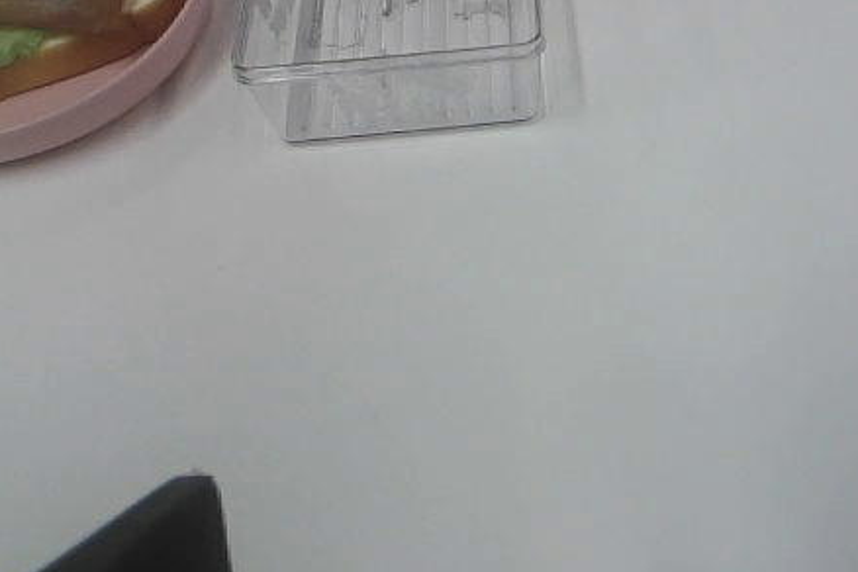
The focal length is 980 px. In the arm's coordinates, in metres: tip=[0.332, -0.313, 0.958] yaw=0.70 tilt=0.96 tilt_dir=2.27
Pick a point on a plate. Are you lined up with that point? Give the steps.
Plate: pixel (53, 134)
Spot straight below the gripper: below the picture
Gap right in the picture: about -0.220 m
Gap up in the picture: about 0.259 m
Picture right, in the arm's axes = (cos(yaw), sin(yaw)) = (cos(0.70), sin(0.70)) = (0.765, 0.644)
Picture up, in the arm's axes = (-sin(yaw), cos(yaw)) = (-0.644, 0.765)
Move = gap right * picture right + gap up * picture up = -0.220 * (0.765, 0.644) + 0.259 * (-0.644, 0.765) = (-0.335, 0.056) m
New position = tip + move = (0.332, -0.313) + (-0.335, 0.056) = (-0.003, -0.257) m
Distance to move = sqrt((-0.335)^2 + 0.056^2) = 0.340 m
Lined up (within 0.02 m)? 0.340 >= 0.02, so no
